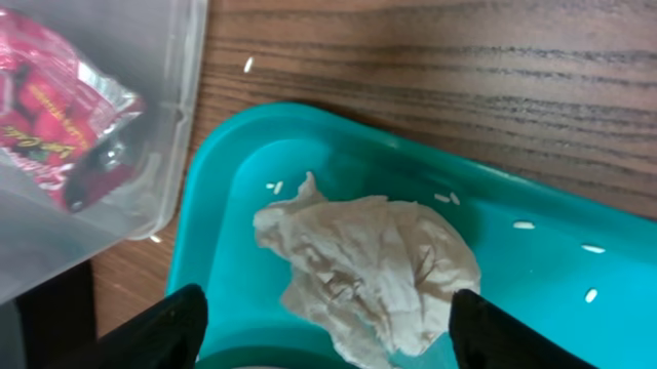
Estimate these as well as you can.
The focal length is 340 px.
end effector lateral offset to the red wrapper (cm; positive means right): -12.8
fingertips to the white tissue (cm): 2.0
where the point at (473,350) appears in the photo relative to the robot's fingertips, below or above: below
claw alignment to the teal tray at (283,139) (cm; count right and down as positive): [-1.9, -2.6]
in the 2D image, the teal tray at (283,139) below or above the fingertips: above
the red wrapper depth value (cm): 16.2
